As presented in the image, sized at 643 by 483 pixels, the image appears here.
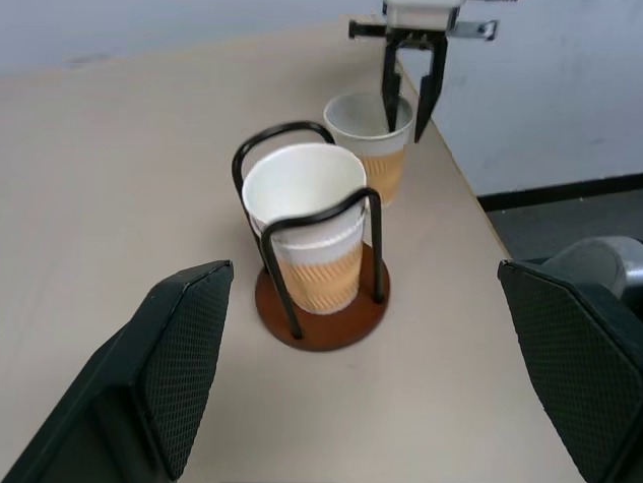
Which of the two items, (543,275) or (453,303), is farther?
(453,303)

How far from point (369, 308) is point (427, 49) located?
201mm

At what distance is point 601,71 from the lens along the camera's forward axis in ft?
2.90

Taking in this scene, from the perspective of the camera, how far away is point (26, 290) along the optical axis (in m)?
0.35

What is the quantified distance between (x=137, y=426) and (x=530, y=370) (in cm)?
8.0

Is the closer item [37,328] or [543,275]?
[543,275]

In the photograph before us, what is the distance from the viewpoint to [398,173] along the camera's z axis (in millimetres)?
348

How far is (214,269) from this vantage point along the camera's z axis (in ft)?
0.31

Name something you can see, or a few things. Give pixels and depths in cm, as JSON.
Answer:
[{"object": "loose paper cup", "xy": [369, 127], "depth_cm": 35.4}]

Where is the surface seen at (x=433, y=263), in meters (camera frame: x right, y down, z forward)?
(0.090, 0.018, 0.323)

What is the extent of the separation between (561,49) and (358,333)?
34.25 inches

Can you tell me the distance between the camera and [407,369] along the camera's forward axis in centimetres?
27.3

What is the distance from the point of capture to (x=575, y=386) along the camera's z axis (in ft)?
0.24

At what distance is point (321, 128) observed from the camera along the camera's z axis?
0.959 feet

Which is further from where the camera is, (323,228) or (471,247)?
(471,247)

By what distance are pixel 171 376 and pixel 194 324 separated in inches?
0.49

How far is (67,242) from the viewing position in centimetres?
38.6

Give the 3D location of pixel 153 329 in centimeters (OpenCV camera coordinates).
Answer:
(-2.8, 1.5, 6.7)
